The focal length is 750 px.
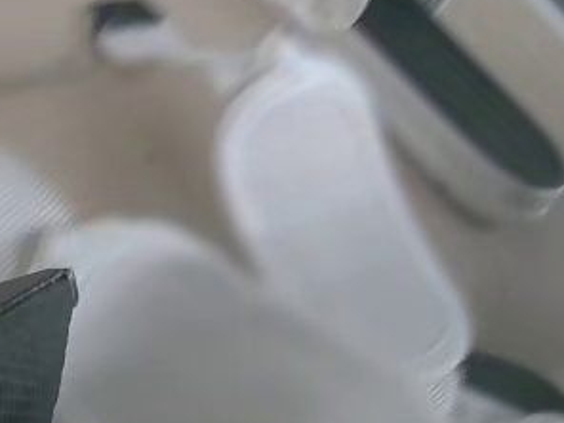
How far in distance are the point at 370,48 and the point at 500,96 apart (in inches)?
3.22

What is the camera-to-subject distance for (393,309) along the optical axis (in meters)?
0.177

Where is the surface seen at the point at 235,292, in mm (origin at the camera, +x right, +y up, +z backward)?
(-8, -15, -134)

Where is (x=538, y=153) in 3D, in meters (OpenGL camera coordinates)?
(0.112, 0.025, -0.331)

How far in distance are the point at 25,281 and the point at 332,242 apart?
0.100 metres

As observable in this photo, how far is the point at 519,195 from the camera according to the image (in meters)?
0.301

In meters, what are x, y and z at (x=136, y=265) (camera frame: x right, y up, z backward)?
(-0.025, -0.009, -0.127)

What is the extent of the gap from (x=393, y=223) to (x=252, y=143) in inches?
1.78

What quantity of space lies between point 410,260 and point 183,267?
7.3cm

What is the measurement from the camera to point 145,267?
5.07 inches

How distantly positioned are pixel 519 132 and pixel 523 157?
2.1 cm

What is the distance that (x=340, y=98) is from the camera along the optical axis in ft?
0.625

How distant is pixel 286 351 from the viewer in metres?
0.123

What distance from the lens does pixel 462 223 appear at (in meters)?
0.318

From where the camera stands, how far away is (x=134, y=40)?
0.260 meters

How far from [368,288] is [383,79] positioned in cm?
14.3

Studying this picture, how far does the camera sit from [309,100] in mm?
183

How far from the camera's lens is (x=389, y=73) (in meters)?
0.301
